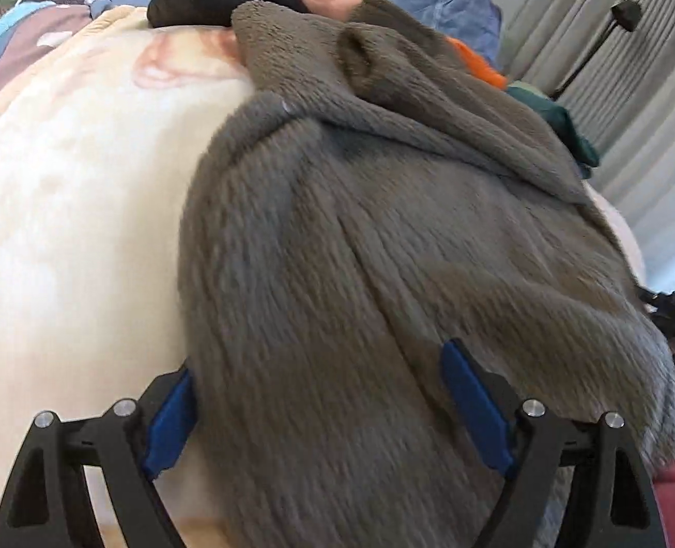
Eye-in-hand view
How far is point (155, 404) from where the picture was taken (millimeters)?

74 mm or so.

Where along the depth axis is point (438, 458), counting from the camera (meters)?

The depth is 0.100 m.

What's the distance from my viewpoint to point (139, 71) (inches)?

7.9 in or so.

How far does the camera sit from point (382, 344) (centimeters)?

Roughly 11.9 cm from the viewpoint.

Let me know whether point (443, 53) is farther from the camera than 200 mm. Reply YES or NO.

YES.

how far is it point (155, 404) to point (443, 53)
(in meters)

roughly 0.516 m

